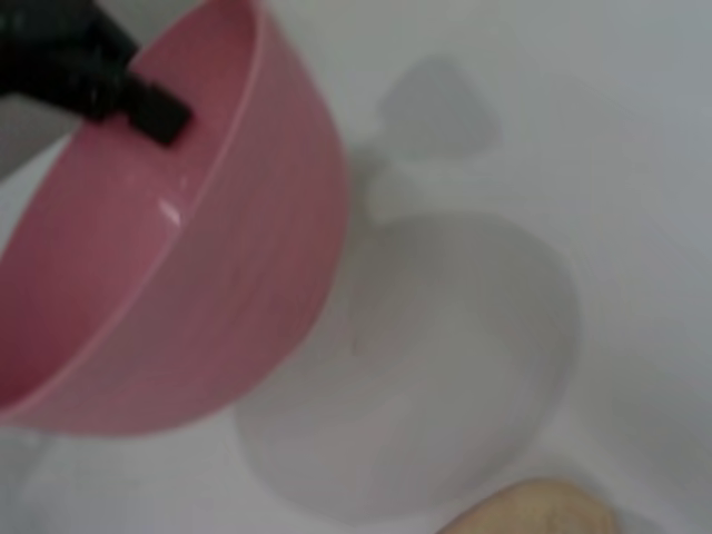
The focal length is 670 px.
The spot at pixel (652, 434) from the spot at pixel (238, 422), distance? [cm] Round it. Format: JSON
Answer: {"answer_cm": 18}
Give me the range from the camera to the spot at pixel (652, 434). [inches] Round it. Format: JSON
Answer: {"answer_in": 9}
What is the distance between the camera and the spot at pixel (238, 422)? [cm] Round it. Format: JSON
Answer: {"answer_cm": 32}
